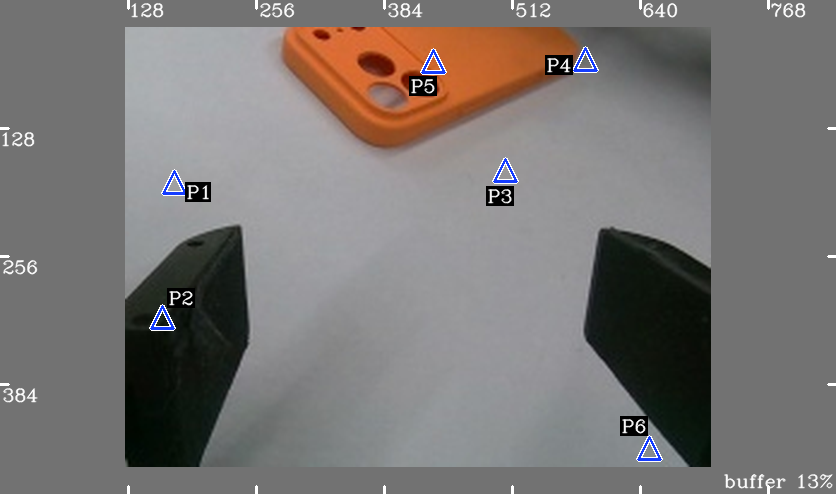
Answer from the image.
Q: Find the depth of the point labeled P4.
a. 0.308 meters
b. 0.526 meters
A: a. 0.308 meters
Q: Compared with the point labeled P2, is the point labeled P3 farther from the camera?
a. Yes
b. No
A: a. Yes
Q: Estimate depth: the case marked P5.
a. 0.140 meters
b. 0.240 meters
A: b. 0.240 meters
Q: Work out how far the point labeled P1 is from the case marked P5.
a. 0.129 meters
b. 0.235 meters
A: a. 0.129 meters
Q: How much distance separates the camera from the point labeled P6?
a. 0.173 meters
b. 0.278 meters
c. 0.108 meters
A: a. 0.173 meters
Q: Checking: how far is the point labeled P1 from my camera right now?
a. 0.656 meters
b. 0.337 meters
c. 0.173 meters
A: c. 0.173 meters
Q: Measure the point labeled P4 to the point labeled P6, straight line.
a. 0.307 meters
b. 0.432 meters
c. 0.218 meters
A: c. 0.218 meters
